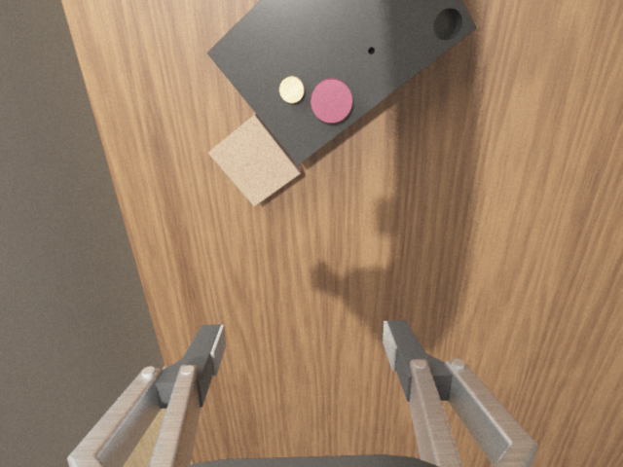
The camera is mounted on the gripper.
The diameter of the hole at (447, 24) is 2.6cm.
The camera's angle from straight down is 27°.
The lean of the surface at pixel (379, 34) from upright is 90°.
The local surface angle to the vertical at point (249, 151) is 90°.
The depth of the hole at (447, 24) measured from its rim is 1.9cm.
